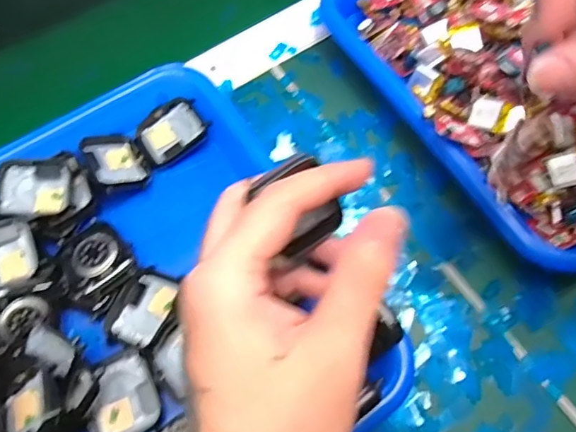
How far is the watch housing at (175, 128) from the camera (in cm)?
34.6
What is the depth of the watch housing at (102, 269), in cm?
30.3
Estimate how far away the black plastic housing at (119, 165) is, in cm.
33.1
